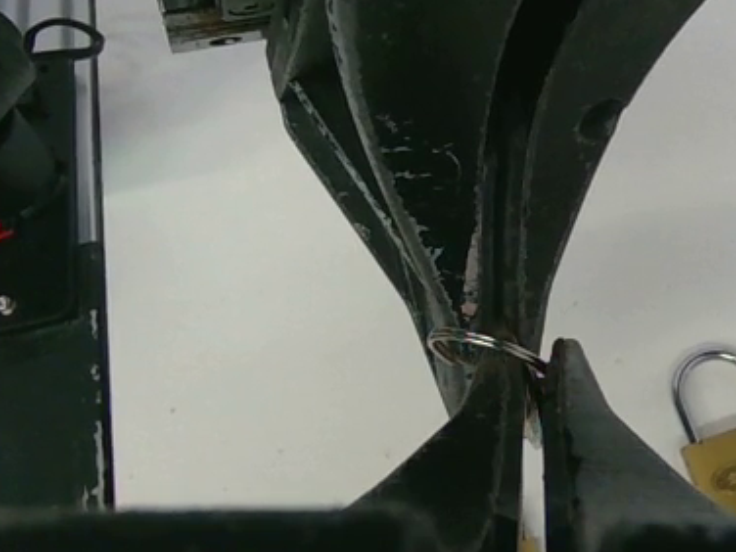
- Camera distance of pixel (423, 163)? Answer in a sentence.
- Pixel (423, 163) lies at roughly 12.3 centimeters from the camera.
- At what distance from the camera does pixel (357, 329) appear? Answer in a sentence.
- Along the camera's viewing axis, pixel (357, 329) is 50.6 centimeters out.
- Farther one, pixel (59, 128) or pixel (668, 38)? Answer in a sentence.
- Checking pixel (59, 128) against pixel (668, 38), the farther from the camera turns out to be pixel (59, 128).
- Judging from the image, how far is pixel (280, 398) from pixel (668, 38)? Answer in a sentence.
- The distance separating pixel (280, 398) and pixel (668, 38) is roughly 40.7 centimeters.
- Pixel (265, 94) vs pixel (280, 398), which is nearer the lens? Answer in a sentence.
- Between pixel (265, 94) and pixel (280, 398), the one closer to the camera is pixel (280, 398).
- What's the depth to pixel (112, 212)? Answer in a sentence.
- The camera is separated from pixel (112, 212) by 56.9 centimeters.
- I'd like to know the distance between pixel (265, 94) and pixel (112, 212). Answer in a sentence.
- The distance from pixel (265, 94) to pixel (112, 212) is 12.3 centimeters.
